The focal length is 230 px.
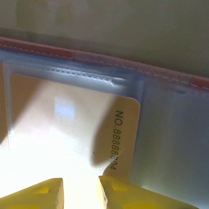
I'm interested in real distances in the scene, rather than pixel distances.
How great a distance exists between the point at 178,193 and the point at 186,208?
3.1 centimetres

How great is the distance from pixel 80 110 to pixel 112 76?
0.020m

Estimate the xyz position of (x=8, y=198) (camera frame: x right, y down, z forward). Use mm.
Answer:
(-30, 30, 71)

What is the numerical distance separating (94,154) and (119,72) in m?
0.038

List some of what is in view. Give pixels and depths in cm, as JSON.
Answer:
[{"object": "thin yellow card", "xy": [64, 126], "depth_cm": 10.1}]

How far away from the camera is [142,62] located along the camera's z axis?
3.32 inches

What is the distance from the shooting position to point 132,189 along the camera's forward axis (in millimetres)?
80

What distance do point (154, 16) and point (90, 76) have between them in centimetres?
3.0

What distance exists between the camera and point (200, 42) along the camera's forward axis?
0.076 metres

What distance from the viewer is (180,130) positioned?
0.285 feet

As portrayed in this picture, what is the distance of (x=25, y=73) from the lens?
0.098m

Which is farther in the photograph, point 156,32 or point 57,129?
point 57,129

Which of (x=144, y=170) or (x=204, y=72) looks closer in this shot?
(x=204, y=72)

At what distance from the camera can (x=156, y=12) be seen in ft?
0.253

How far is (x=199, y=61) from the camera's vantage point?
78mm

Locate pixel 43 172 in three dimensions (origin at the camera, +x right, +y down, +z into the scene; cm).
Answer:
(-3.1, 3.5, 11.7)

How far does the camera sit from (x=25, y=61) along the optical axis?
0.096 meters

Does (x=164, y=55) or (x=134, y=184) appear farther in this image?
(x=134, y=184)
